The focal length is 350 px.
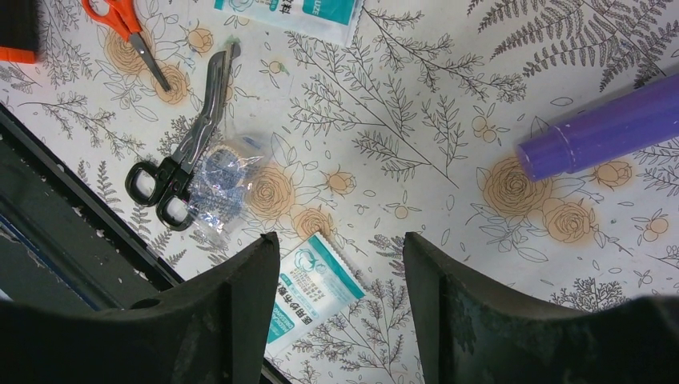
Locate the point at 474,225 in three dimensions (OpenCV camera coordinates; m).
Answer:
(0.090, 0.020, 0.236)

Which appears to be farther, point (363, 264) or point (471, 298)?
point (363, 264)

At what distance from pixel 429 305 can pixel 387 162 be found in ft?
0.473

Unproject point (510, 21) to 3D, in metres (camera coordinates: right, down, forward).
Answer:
(0.101, -0.106, 0.207)

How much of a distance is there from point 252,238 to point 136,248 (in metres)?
0.106

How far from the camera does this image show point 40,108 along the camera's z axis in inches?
10.79

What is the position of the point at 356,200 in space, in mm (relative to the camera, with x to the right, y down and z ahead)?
(10, 3, 246)

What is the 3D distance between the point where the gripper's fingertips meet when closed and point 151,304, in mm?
85

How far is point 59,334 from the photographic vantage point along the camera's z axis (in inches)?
1.54

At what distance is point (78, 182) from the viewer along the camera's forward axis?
0.282m

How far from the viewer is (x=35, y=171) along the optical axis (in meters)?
0.287

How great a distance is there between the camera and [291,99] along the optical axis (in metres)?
0.239

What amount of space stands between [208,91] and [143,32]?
6.6 cm

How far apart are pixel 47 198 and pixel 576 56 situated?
16.06 inches

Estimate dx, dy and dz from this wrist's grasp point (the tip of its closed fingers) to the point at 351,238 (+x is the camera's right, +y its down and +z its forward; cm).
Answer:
(0.7, 1.3, 10.3)

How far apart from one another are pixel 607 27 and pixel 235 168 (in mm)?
243

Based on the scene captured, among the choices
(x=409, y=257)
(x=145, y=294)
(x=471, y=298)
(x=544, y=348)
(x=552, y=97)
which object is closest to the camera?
(x=544, y=348)

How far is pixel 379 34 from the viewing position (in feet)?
0.724

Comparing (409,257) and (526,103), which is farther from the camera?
(526,103)

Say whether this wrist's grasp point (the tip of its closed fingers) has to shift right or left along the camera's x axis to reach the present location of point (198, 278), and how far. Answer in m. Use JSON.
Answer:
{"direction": "left", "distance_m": 0.038}

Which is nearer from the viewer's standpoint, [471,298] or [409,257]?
[471,298]

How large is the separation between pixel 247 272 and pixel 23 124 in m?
0.306

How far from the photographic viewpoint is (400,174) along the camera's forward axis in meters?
0.237

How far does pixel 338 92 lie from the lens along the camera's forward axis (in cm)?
23.3

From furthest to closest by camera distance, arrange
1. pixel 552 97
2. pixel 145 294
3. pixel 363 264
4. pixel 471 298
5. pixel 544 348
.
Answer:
pixel 145 294
pixel 363 264
pixel 552 97
pixel 471 298
pixel 544 348

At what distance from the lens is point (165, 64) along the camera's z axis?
24.9cm

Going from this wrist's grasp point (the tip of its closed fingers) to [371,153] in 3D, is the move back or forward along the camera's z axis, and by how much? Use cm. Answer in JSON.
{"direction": "forward", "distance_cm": 8.8}
